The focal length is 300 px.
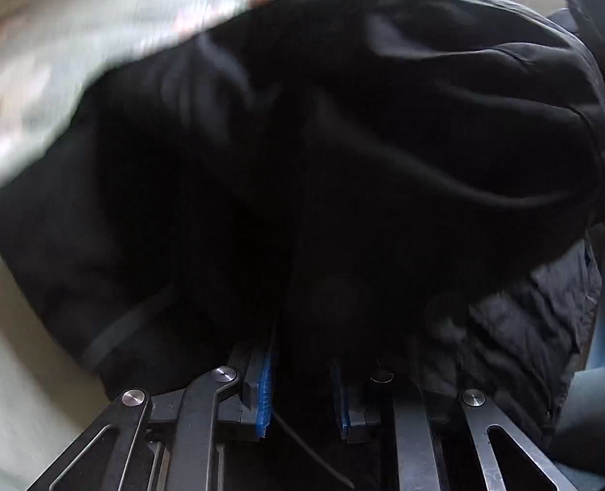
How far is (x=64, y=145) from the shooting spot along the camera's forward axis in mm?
139

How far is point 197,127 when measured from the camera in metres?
0.128

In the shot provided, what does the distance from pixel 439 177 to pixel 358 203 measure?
2.5 centimetres

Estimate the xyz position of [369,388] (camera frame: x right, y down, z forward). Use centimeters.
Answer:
(1.9, 4.0, 7.5)

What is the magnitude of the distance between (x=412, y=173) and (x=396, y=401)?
0.200 feet

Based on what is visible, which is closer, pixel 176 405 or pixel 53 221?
pixel 176 405

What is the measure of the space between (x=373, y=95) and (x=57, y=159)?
0.604ft

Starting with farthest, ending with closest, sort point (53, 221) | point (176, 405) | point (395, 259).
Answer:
point (53, 221), point (395, 259), point (176, 405)

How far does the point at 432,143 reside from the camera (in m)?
0.075

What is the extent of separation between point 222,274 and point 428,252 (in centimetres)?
9.4

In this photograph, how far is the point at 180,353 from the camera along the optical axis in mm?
143

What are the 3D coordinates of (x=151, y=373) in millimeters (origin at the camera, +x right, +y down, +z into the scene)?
(-81, 69, 135)

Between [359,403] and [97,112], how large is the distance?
0.723 feet

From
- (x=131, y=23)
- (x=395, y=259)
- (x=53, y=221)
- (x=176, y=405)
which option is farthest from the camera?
(x=131, y=23)

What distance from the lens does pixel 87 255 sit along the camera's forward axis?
0.135 metres

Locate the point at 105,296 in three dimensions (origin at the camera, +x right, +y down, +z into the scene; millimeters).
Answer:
(-106, 28, 135)

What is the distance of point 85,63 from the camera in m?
0.243

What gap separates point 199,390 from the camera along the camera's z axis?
6.7cm

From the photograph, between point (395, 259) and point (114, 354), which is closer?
point (395, 259)

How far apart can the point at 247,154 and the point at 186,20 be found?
0.358 meters

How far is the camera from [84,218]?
138mm

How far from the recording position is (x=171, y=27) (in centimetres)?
29.4
